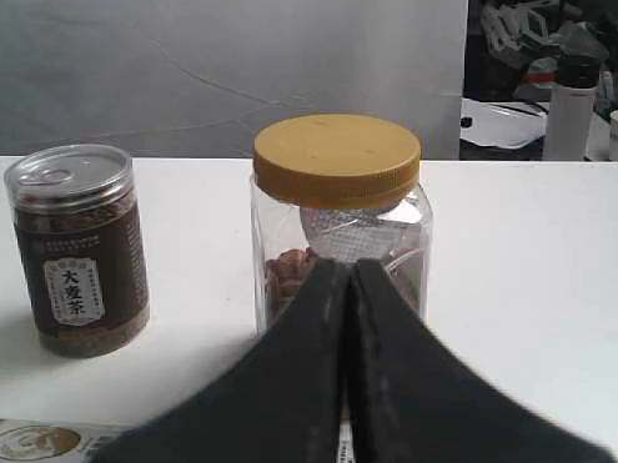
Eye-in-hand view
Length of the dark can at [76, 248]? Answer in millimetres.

144 mm

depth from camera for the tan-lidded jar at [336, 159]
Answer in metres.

0.326 m

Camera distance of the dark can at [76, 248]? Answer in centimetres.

38.7 cm

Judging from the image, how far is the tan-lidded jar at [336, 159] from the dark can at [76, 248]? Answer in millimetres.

182 mm

